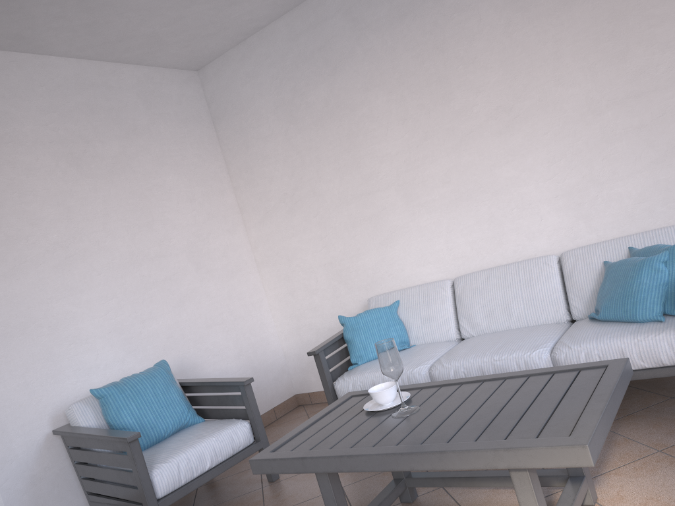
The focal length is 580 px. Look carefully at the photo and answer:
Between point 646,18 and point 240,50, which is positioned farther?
point 240,50

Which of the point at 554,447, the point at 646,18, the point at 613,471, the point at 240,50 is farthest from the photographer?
the point at 240,50

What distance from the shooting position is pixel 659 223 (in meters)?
3.15

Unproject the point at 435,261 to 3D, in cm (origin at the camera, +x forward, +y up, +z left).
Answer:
(393, -6, -66)

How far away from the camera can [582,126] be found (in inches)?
129

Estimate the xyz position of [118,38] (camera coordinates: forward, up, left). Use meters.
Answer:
(3.86, 1.42, 1.44)

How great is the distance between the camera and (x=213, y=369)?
424cm

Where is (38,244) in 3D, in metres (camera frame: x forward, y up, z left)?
(3.45, 0.05, 1.77)

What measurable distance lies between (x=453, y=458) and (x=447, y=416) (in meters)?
0.33

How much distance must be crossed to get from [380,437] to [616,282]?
154 centimetres

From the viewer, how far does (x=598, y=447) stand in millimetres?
1560

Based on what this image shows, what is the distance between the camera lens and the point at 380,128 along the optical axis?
13.1 feet

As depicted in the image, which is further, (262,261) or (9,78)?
(262,261)

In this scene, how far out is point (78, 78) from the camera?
3.94 m

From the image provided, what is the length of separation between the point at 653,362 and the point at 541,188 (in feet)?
4.19

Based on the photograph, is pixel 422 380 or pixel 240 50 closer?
pixel 422 380

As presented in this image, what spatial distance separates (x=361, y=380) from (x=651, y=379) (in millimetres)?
1560

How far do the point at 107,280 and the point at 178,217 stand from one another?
31.0 inches

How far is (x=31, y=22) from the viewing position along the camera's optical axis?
3.35 metres

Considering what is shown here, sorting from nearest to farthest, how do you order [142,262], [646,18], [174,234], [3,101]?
[646,18]
[3,101]
[142,262]
[174,234]

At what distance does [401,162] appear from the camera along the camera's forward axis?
3.95 metres

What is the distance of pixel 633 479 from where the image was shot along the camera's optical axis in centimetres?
218

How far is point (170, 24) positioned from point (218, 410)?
2.52m
